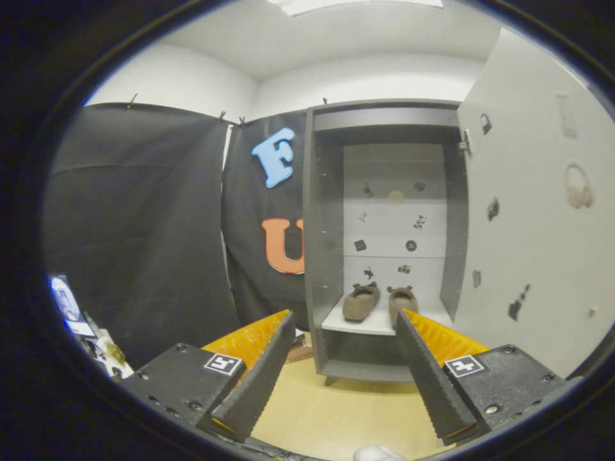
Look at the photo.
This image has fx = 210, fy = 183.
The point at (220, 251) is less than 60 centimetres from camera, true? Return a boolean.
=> False
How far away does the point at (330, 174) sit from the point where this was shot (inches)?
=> It's 22.3 inches away.
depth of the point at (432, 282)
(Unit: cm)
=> Its depth is about 56.6 centimetres.
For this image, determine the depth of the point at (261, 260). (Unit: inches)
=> It's about 41.5 inches away.
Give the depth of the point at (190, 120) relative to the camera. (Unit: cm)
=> Close to 90.9 centimetres.
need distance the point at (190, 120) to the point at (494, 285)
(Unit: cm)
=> roughly 146.1 centimetres
